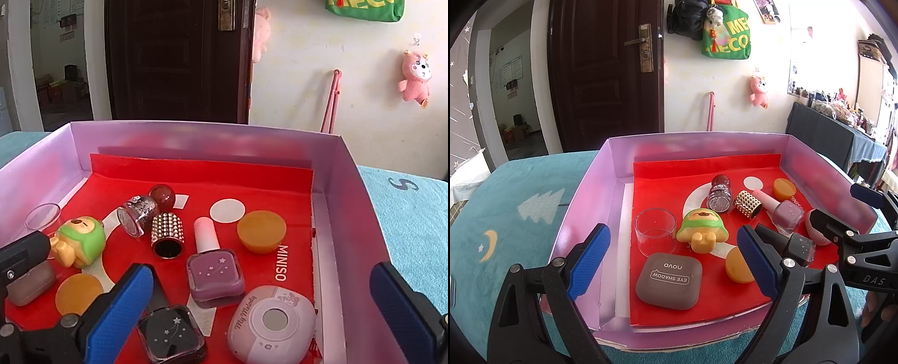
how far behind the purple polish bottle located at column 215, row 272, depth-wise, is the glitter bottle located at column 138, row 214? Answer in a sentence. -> That's about 0.046 metres.
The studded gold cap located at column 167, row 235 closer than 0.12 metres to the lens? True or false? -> False.
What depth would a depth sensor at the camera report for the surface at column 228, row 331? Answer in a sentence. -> The depth is 0.125 metres.
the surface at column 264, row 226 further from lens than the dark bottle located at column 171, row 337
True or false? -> True.
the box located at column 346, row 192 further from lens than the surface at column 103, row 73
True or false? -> False.
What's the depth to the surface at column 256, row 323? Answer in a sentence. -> It's roughly 0.121 metres from the lens.
